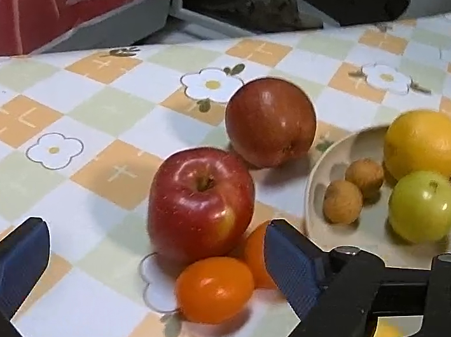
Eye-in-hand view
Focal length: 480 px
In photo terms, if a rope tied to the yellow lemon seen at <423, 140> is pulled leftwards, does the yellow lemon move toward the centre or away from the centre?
Toward the centre
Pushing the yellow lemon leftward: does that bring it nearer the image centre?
Yes
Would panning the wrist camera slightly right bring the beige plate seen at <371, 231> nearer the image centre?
Yes
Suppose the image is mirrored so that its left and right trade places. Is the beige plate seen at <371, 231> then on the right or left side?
Left
